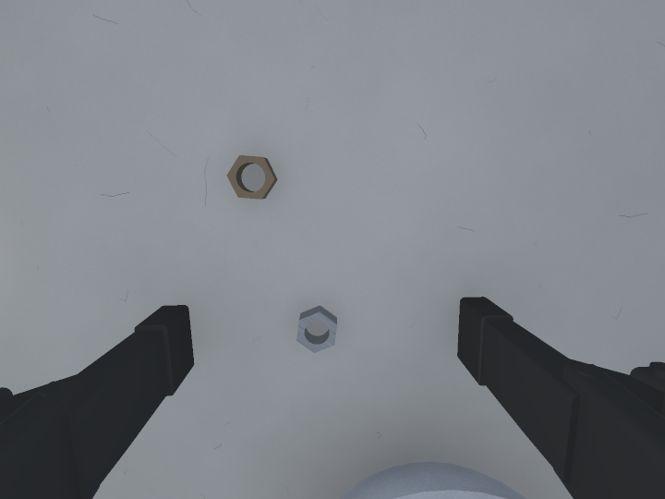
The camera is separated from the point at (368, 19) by 10.9 centimeters.
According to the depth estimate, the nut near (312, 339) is 12.4 centimeters from the camera.
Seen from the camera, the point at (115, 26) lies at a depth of 10.9 centimeters.
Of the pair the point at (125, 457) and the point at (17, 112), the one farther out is the point at (125, 457).
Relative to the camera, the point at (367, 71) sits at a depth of 11.2 centimeters.
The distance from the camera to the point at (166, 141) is 11.5 centimeters.
